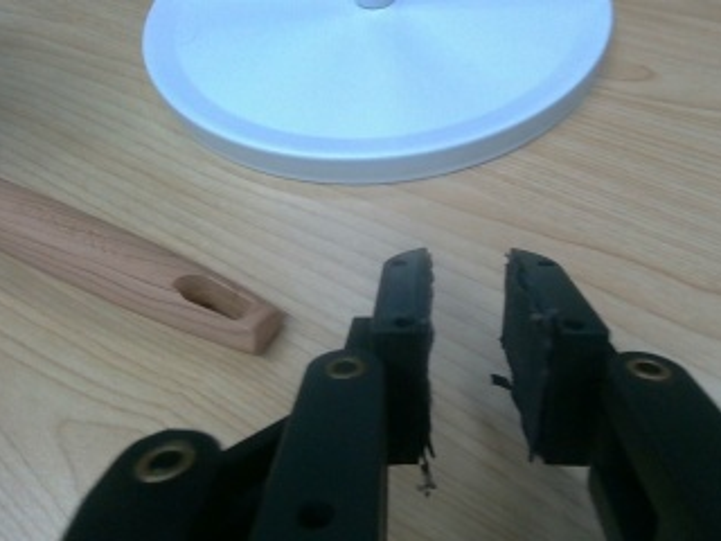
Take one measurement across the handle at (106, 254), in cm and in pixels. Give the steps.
True span: about 2.0 cm
Edge pixels: (90, 292), (119, 228)
Span in pixels = sqrt((119 - 90)^2 + (292 - 228)^2) = 70 px
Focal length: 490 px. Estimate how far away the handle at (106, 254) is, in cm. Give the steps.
Depth = focal length * true span / span in pixels = 490 * 2.0 / 70 = 14.0 cm
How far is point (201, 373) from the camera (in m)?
0.14
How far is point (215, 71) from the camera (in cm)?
20.1
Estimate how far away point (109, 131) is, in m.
0.20
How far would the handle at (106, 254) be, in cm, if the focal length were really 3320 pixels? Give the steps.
Depth = focal length * true span / span in pixels = 3320 * 2.0 / 70 = 94.9 cm
